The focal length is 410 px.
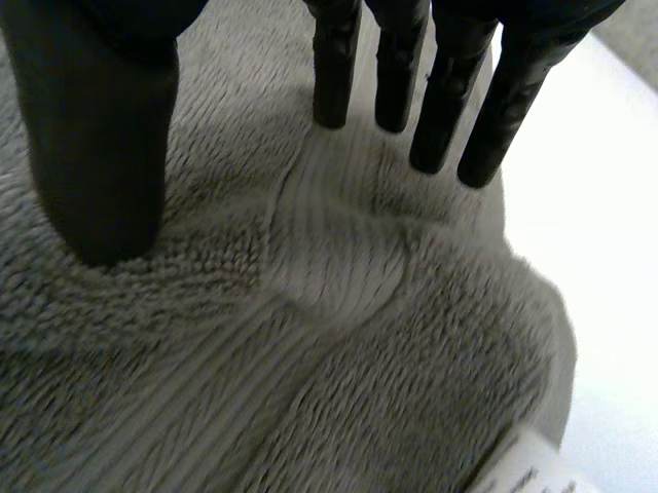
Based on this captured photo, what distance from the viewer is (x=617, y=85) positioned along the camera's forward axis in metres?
0.442

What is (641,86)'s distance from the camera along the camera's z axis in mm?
463
